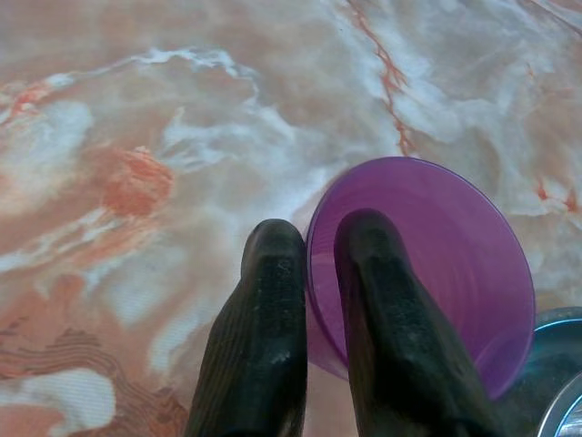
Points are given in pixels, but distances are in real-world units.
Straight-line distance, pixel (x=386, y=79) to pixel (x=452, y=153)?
7.4 centimeters
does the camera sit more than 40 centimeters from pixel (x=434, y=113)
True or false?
false
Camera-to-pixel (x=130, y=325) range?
16.1 centimeters
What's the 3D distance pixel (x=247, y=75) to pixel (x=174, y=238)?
12.6 centimeters
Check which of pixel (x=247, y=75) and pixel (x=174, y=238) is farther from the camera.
pixel (x=247, y=75)
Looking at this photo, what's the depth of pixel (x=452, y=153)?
25.2 centimeters
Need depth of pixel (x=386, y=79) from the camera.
27.4 centimeters
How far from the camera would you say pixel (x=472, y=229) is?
12.9 centimeters
